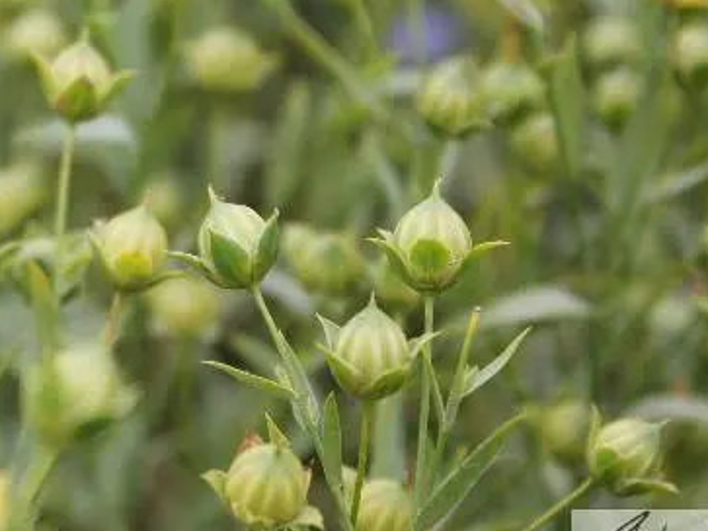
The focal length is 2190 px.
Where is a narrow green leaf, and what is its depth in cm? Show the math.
Pixel: (568, 106)
Endpoints: (570, 36), (572, 176)
Size in pixels = √((572 - 570)² + (176 - 36)²) = 140 px
True size ≈ 1.4 cm
Depth = focal length · true size / size in pixels = 2190 · 1.4 / 140 = 21.9 cm
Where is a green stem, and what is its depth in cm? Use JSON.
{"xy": [422, 422], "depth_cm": 17.5}
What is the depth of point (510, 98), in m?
0.23
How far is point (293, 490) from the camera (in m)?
0.17
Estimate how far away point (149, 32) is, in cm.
25.0
